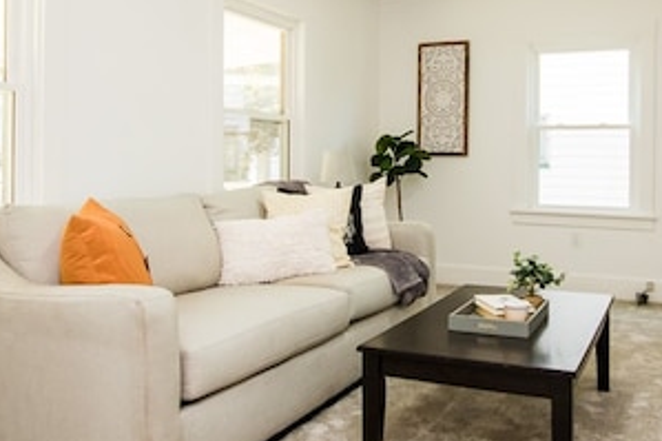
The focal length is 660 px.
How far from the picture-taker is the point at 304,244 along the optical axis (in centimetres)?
334

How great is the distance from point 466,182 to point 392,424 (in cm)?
321

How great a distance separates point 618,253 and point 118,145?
3.82 metres

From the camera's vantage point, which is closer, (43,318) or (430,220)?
(43,318)

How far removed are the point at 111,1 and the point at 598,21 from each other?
371 centimetres

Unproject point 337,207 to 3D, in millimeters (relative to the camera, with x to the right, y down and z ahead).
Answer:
(54, -90, 3837)

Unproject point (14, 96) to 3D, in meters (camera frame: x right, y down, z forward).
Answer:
(-1.33, -0.54, 2.92)

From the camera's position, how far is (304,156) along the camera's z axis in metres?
4.83

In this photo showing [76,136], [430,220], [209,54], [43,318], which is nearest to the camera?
[43,318]

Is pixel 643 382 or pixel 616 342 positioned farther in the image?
pixel 616 342

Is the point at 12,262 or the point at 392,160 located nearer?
the point at 12,262

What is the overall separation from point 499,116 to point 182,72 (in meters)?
2.88

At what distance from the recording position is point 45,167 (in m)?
2.95

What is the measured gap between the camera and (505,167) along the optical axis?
5457 mm

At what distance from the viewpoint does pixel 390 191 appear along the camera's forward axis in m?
5.80

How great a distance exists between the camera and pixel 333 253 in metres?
3.48

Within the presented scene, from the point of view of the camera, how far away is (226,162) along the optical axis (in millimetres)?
4179

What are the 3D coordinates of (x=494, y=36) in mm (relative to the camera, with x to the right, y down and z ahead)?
(1410, -1577, 5375)

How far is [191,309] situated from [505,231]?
3496 millimetres

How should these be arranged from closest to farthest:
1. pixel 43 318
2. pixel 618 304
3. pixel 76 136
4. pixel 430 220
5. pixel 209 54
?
1. pixel 43 318
2. pixel 76 136
3. pixel 209 54
4. pixel 618 304
5. pixel 430 220

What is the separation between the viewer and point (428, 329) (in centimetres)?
266

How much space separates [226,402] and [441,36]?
4.15 metres

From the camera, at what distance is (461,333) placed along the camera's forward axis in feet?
8.46
